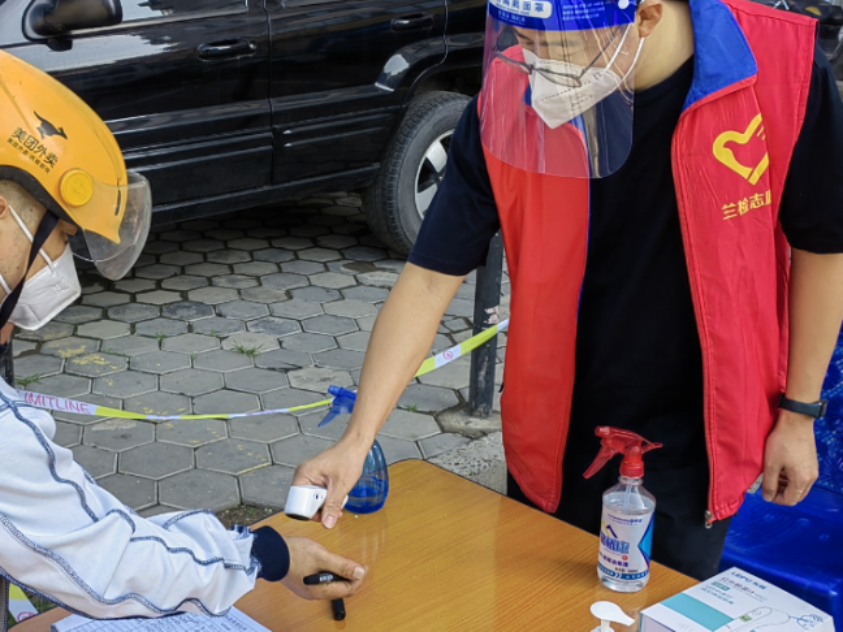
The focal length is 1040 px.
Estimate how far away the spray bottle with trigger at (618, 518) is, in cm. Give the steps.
Edge pixels: (625, 429), (612, 589)
Physical span ≈ 28.1 cm
Span in pixels = √((625 − 612)² + (589 − 429)²) = 161 px
Depth = focal length × physical span ÷ span in pixels = 1040 × 28.1 ÷ 161 = 181.5 cm
